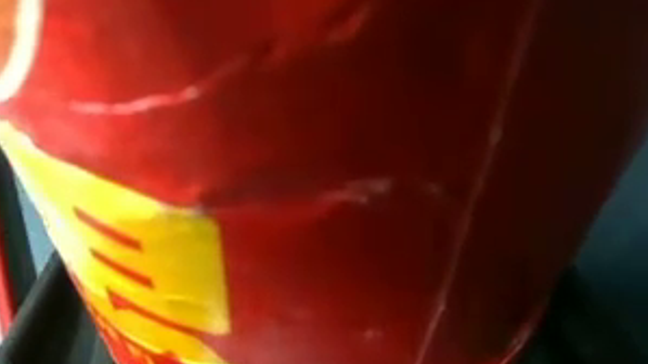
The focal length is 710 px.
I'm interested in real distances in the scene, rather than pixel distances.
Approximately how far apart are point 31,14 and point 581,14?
0.033m

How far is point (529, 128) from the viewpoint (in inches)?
1.98

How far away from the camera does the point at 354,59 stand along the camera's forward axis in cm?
4.2

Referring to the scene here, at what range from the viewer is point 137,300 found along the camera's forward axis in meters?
0.064

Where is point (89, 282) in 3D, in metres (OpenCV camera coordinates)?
(-0.022, 0.010, 0.067)

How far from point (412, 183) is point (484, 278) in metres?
0.017

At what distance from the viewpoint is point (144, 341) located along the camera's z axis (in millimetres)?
70

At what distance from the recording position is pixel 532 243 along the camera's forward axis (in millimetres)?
64

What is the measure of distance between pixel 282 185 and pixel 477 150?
0.014 metres

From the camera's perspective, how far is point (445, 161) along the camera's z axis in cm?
5.0

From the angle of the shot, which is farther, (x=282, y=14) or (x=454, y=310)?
(x=454, y=310)

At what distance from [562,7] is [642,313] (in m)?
0.170

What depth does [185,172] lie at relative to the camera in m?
0.049

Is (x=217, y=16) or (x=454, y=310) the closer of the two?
(x=217, y=16)

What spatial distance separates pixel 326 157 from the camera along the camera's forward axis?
0.157 ft

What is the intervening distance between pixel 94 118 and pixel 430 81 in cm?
2.2

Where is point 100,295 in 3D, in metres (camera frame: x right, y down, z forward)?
(-0.021, 0.011, 0.067)

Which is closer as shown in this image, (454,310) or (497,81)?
(497,81)

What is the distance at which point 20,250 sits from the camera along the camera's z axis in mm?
205

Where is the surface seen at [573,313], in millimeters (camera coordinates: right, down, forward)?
(32, 17, 96)
